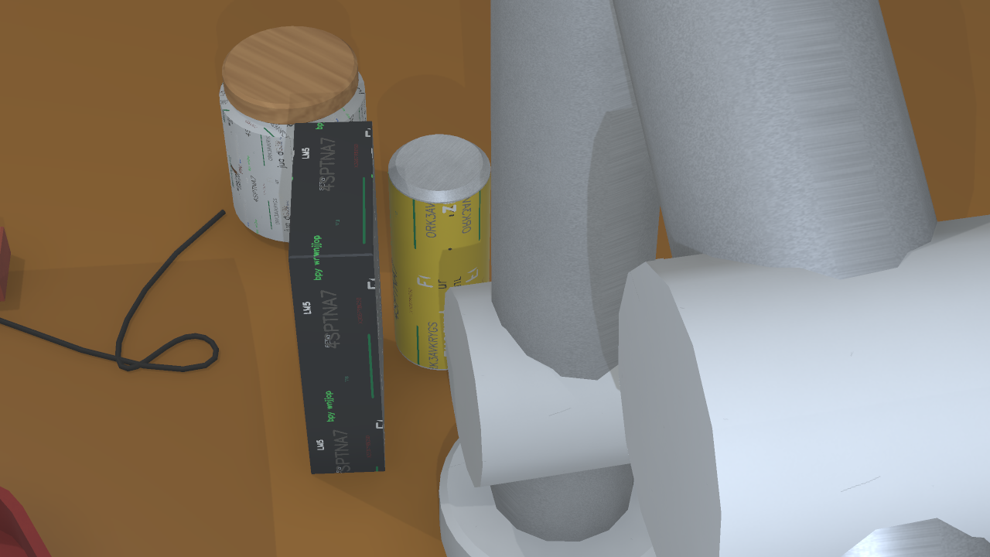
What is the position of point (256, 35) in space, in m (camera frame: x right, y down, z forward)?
(-0.141, -0.143, 0.938)

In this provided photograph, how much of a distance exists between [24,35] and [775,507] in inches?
34.08

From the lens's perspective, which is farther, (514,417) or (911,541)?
(514,417)

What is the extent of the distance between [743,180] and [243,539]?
0.472 meters

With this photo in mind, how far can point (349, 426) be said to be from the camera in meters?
0.816

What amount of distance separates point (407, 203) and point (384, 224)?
0.173 m

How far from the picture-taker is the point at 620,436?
0.704m

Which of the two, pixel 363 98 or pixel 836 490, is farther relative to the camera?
pixel 363 98

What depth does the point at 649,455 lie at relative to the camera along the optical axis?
1.449 ft

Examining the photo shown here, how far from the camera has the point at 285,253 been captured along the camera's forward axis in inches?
37.89

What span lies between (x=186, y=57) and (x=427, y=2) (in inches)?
7.03

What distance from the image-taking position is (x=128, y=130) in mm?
1043

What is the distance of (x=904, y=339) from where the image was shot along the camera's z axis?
1.277 feet

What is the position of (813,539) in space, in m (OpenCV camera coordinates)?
(0.078, 0.064, 0.389)

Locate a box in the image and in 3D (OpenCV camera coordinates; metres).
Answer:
(338, 295), at (-0.074, 0.008, 0.749)

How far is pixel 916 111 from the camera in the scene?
106.9 cm

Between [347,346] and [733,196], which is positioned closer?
[733,196]

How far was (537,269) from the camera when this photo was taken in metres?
0.657
